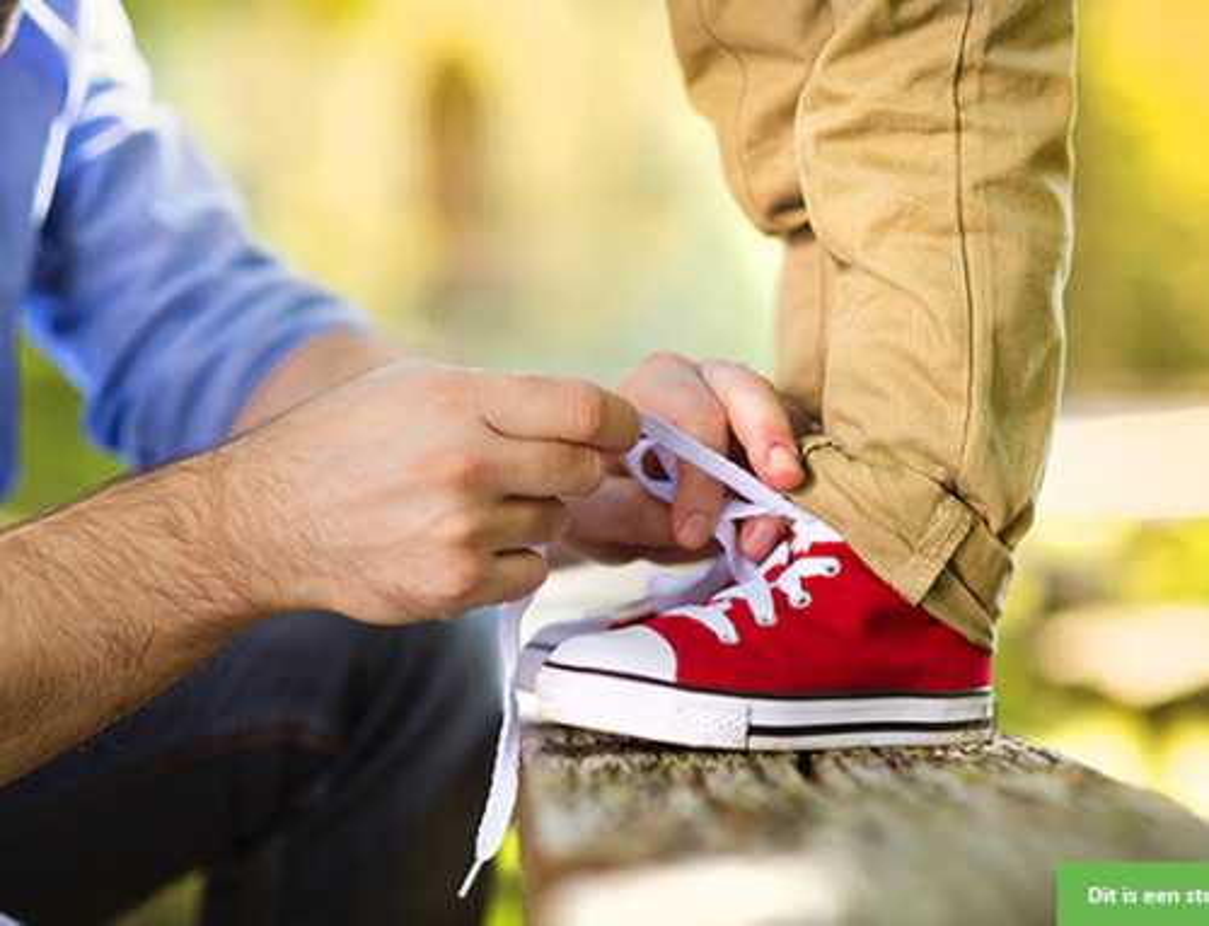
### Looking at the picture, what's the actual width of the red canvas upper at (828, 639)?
approximately 5.5 cm

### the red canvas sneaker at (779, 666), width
approximately 8.0 cm

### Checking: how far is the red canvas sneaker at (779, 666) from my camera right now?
approximately 65.8 cm

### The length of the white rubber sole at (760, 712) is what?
approximately 16.4 cm

